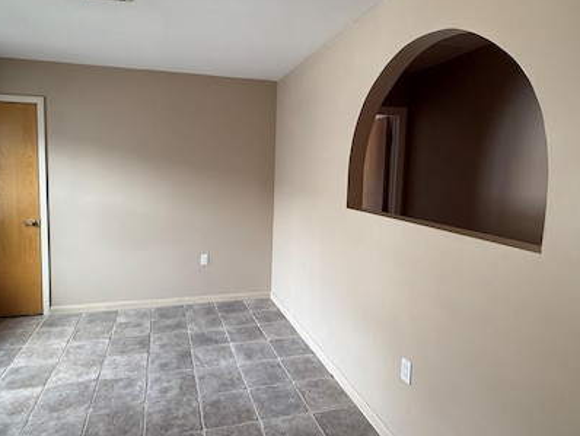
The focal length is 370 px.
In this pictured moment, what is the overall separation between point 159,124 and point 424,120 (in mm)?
2664

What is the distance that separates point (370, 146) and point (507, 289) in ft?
10.5

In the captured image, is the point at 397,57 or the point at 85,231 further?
the point at 85,231

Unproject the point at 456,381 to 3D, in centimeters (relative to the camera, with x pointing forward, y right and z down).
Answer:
(157, 67, 66)

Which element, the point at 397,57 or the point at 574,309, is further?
the point at 397,57

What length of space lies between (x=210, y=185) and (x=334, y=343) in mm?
1974

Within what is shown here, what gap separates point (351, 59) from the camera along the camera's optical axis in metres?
2.27

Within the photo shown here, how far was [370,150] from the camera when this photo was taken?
438cm

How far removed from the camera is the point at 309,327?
10.1 ft

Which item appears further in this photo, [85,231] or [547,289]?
[85,231]

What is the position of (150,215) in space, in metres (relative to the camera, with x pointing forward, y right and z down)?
(3.55, -1.40, -0.04)

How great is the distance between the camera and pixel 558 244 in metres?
1.18

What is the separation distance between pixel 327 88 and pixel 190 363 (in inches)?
87.9

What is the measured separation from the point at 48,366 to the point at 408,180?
3662mm

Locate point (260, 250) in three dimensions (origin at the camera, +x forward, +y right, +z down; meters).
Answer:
(3.99, -0.35, 0.34)

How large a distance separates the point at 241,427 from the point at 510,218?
2.39m

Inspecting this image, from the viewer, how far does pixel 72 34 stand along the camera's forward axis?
2423mm

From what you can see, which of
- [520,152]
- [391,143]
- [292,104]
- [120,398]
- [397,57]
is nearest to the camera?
[397,57]

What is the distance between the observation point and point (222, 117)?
3640mm

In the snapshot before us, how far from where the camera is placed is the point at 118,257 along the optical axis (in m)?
3.51

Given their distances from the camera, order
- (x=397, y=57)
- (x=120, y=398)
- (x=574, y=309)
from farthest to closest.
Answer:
(x=120, y=398)
(x=397, y=57)
(x=574, y=309)

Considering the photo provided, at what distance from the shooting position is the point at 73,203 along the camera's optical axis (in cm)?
330

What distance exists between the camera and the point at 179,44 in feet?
8.67
